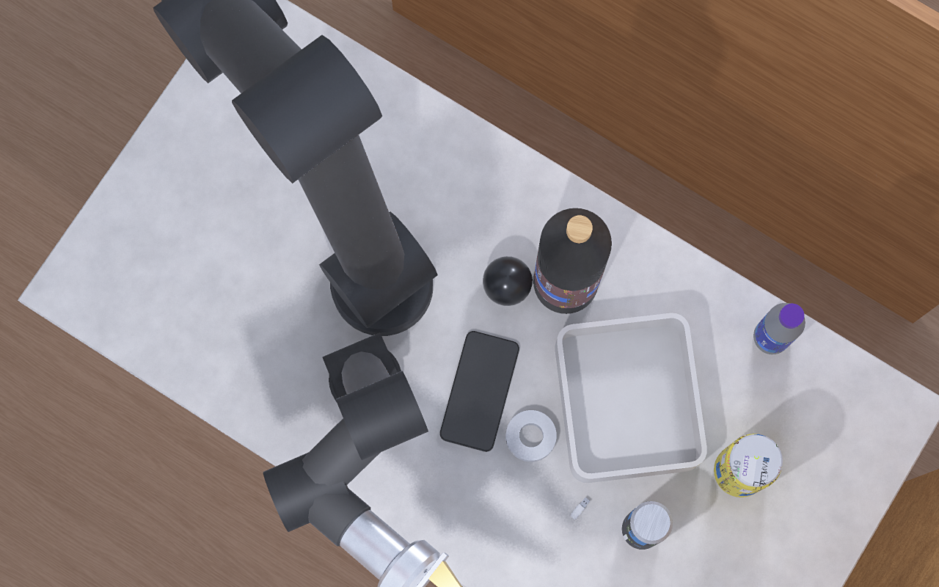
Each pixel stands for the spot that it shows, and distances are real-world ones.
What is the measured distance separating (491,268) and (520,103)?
1.079 metres

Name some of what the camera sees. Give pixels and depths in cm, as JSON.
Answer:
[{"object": "phone", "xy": [479, 391], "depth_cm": 230.4}, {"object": "ball", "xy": [507, 281], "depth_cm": 227.5}]

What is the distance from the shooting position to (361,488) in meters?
2.287

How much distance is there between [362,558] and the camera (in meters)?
1.903

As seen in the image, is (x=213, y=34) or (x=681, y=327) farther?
(x=681, y=327)

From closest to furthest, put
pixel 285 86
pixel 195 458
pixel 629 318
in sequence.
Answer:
pixel 285 86 → pixel 629 318 → pixel 195 458

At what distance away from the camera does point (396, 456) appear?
7.531 feet

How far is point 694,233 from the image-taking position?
3.262 meters

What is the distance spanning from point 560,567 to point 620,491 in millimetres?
129

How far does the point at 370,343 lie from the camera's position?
219.7cm

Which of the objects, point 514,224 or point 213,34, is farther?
point 514,224

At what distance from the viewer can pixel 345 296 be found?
2.207 meters

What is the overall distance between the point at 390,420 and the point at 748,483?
20.53 inches

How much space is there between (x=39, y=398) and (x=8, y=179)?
1.403ft

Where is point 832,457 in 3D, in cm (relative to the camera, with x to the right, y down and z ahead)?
(48.2, 21.8, 229.4)

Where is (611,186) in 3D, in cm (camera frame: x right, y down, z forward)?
(26.9, -20.4, 328.0)

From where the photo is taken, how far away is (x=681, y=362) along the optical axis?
7.602 ft

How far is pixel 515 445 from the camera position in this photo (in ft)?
7.477
